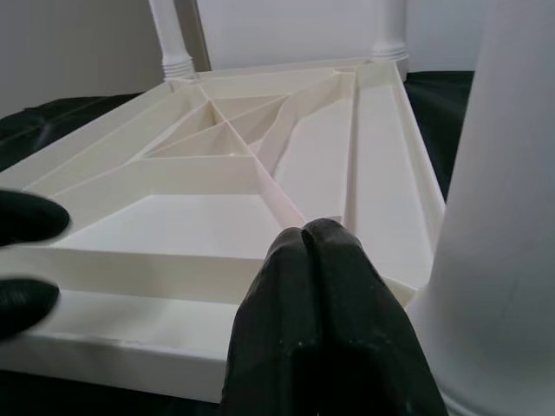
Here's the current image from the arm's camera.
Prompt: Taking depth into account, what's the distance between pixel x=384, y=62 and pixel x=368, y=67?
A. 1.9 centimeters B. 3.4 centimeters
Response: A

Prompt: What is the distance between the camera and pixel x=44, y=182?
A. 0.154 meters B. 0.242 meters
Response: B

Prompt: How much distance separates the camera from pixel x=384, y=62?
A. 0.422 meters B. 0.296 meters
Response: A

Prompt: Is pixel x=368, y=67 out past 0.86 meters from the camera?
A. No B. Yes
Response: A

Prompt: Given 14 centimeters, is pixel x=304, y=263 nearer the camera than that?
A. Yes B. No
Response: A

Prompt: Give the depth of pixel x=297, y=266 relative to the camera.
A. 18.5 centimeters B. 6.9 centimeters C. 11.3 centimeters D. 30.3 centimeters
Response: B

